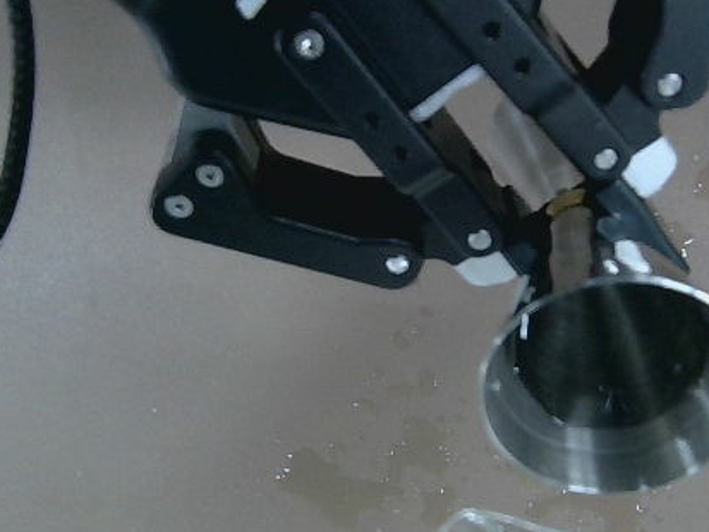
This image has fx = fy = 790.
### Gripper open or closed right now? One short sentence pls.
The gripper is closed around a metal cup.

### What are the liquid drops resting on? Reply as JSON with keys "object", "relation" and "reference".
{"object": "liquid drops", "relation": "on", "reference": "grey-brown surface"}

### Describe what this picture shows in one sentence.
A black robotic gripper holds a shiny metal cup with a narrow middle above a grey-brown surface spotted with liquid, with the edge of a clear object at the bottom of the view.

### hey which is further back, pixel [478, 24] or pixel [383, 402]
pixel [383, 402]

